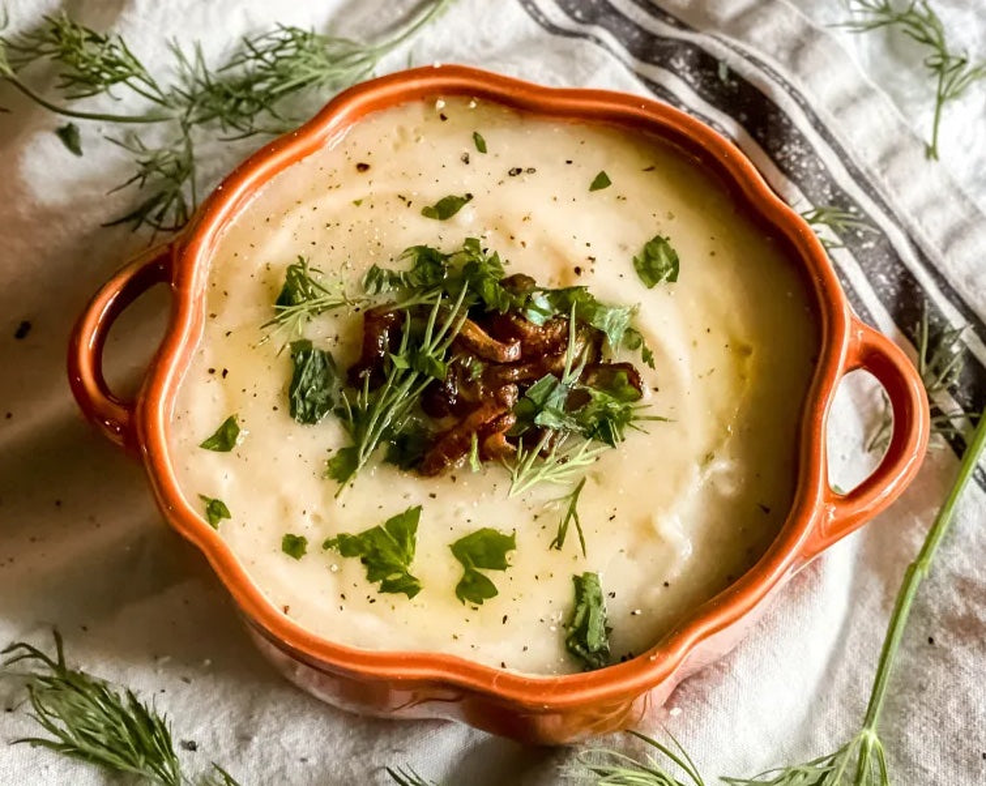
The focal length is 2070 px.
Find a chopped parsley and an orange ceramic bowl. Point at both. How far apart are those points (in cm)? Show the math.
Chopped parsley: pixel (385, 551), depth ≈ 40.8 cm
Orange ceramic bowl: pixel (453, 673), depth ≈ 39.7 cm
Offset across the image ≈ 2.6 cm
Depth offset = 40.8 − 39.7 = 1.1 cm
Total distance = √(offset across the image² + depth offset²) = √(2.6² + 1.1²) = 2.8 cm
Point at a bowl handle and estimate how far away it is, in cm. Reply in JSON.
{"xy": [897, 448], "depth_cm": 42.3}
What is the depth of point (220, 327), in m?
0.42
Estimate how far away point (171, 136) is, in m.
0.48
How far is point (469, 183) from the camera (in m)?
0.43
